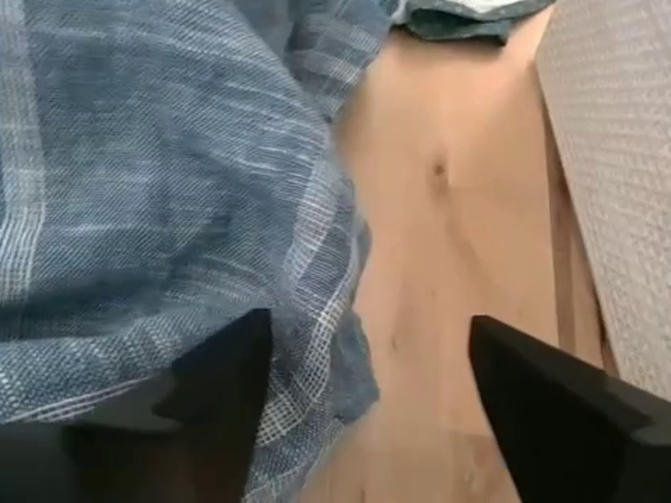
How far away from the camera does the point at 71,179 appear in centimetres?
12.0

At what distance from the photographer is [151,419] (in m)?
0.06

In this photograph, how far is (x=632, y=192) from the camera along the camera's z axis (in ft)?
0.51

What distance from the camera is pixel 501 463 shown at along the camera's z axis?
6.20 inches

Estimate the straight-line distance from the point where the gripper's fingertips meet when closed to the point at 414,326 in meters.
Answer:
0.07

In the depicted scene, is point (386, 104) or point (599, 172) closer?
point (599, 172)

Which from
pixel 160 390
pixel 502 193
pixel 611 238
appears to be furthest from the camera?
pixel 502 193

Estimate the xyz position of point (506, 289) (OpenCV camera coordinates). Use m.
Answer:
(0.070, 0.016, 0.186)

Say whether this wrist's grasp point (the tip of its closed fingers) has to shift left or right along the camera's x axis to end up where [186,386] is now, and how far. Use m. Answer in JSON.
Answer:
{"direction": "left", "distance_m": 0.032}

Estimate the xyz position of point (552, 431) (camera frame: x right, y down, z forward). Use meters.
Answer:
(0.036, 0.030, 0.074)

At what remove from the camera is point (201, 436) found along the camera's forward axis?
62mm

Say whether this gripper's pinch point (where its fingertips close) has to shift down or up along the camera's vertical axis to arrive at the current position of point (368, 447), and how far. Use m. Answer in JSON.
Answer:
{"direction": "down", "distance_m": 0.049}

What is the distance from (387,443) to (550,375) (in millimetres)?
97

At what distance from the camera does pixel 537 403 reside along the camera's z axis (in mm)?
78

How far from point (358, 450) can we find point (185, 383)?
0.349 feet

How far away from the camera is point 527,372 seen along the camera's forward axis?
0.265ft

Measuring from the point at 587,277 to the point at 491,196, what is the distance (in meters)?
0.05

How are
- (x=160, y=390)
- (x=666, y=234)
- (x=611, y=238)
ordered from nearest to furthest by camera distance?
(x=160, y=390) < (x=666, y=234) < (x=611, y=238)

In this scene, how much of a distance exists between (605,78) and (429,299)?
10.5 cm

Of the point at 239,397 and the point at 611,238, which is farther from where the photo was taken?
the point at 611,238

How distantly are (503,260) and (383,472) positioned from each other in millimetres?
98

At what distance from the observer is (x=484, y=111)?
226 mm

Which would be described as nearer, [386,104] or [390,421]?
[390,421]

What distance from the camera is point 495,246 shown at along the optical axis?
19.4cm

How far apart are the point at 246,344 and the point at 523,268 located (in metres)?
0.14

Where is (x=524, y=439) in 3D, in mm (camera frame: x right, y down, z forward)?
(34, 34, 81)

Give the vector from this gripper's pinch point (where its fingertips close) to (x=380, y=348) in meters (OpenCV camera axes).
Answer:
(0.008, 0.018, 0.063)
